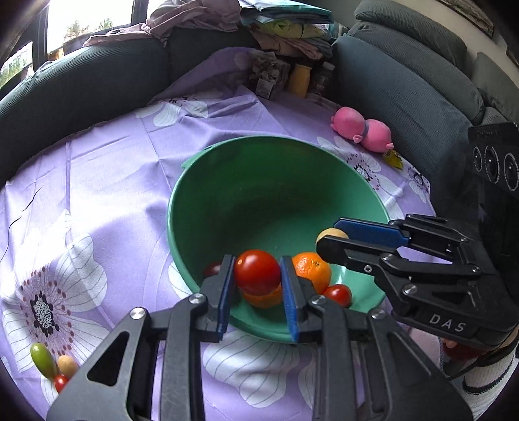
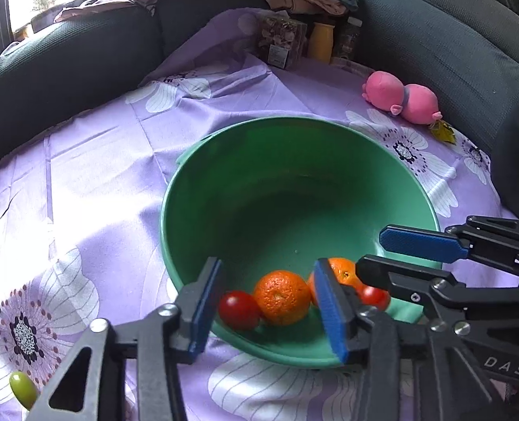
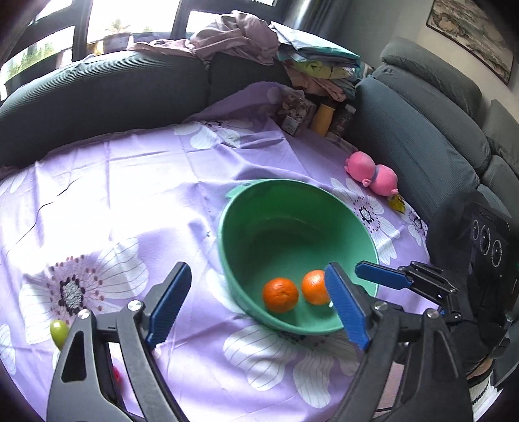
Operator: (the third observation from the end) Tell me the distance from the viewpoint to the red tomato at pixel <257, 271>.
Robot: approximately 4.0 in
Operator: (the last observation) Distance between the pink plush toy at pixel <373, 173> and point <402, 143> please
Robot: approximately 9.1 in
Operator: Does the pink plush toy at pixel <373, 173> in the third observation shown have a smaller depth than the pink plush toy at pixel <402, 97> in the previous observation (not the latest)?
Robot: no
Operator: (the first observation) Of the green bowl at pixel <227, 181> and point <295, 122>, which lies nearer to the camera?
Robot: the green bowl at pixel <227, 181>
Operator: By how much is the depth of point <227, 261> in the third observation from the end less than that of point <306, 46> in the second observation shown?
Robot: 17.1 in
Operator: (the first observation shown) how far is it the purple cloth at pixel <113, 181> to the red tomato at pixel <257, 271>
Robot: approximately 10.0 in
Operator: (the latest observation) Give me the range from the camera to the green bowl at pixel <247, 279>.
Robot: approximately 9.5 in
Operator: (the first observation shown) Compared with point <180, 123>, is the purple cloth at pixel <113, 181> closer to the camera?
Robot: yes
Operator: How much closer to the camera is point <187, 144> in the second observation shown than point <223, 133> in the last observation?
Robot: 6.6 in
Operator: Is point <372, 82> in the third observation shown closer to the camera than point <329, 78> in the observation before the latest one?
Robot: no
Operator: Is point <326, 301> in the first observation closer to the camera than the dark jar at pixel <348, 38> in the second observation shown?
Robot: yes
